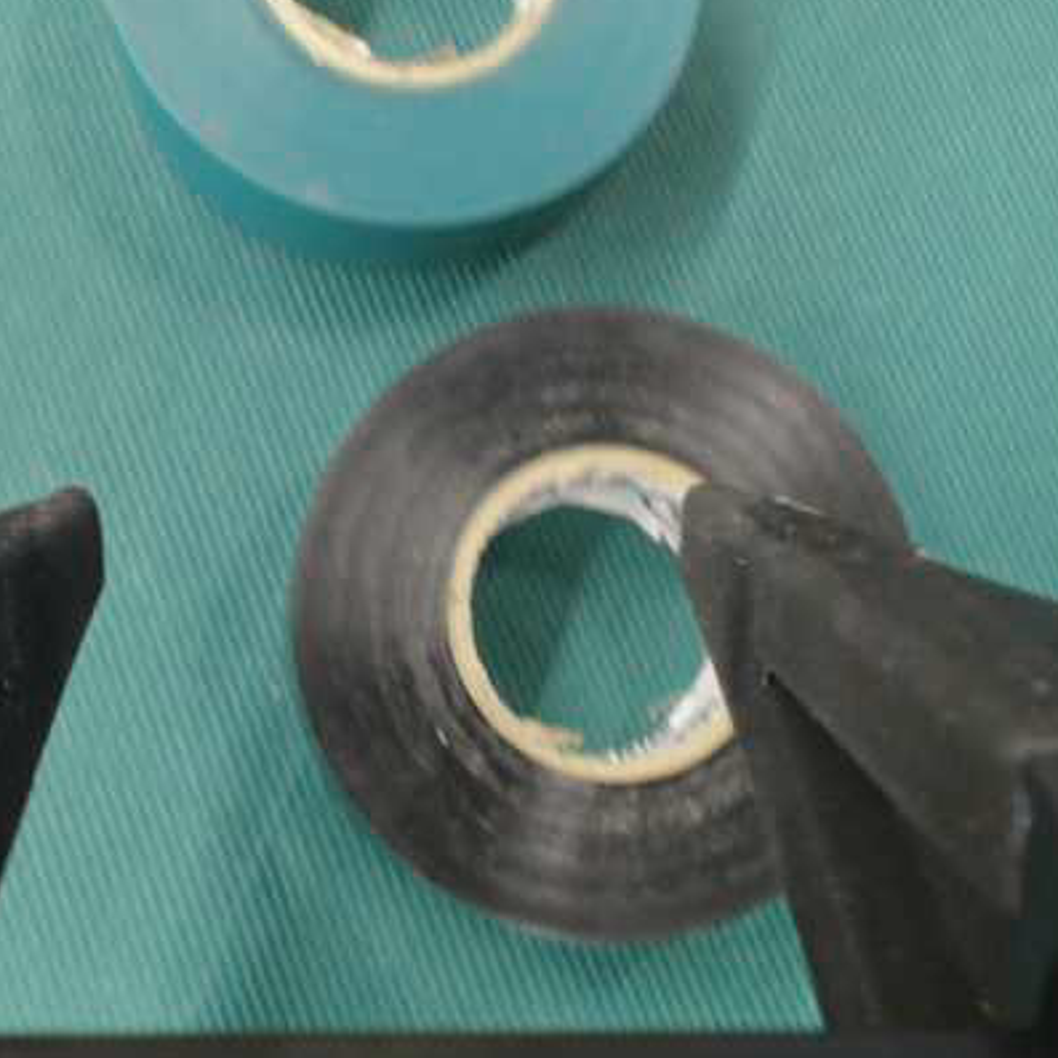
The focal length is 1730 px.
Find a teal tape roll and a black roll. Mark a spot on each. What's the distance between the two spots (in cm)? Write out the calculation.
Teal tape roll: at (350, 155), depth ≈ 19.6 cm
Black roll: at (576, 856), depth ≈ 18.1 cm
Gap across the image ≈ 8.0 cm
Depth gap = 19.6 - 18.1 = 1.5 cm
Straight-line distance = sqrt(gap across the image^2 + depth gap^2) = sqrt(8.0^2 + 1.5^2) = 8.1 cm
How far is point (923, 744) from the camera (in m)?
0.097
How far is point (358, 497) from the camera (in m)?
0.187
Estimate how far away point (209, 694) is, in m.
0.199
